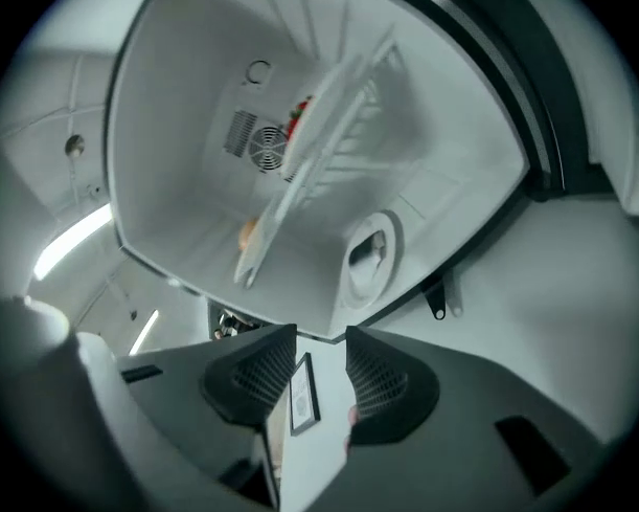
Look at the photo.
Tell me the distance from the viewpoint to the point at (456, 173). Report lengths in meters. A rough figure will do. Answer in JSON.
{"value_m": 0.15}

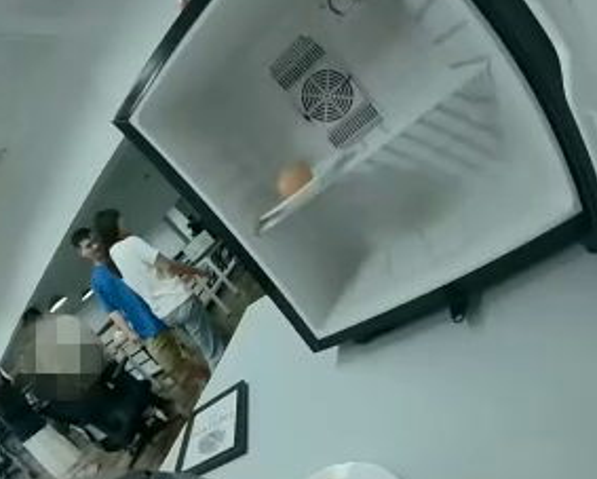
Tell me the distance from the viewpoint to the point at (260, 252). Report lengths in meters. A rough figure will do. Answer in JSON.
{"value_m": 0.45}

